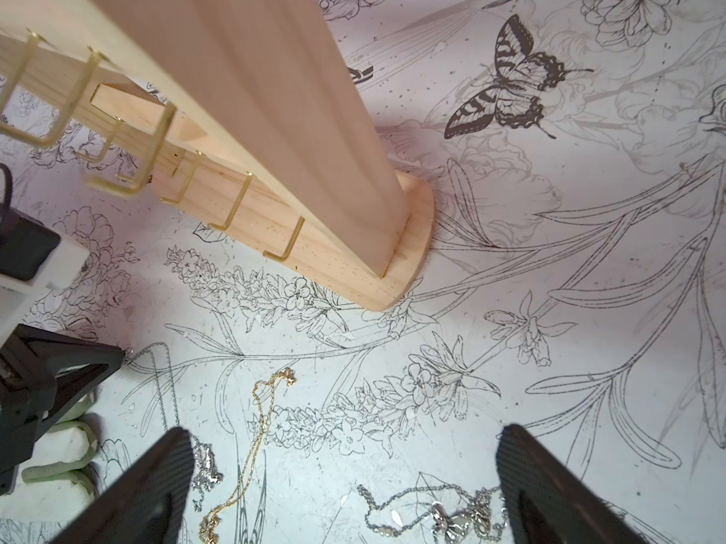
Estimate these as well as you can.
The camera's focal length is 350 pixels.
> Where does the light wooden ladder-like rack at (x=196, y=15) sit laterally compared with the fingertips?
A) left: 3 centimeters
B) right: 3 centimeters
A
> Guess how far the light wooden ladder-like rack at (x=196, y=15) is from the lens.
A) 4 centimeters
B) 7 centimeters
C) 11 centimeters
B
> Which vertical way does the arm shift, in its camera's picture, to aim straight at the light wooden ladder-like rack at (x=196, y=15)?
A) up
B) down
A
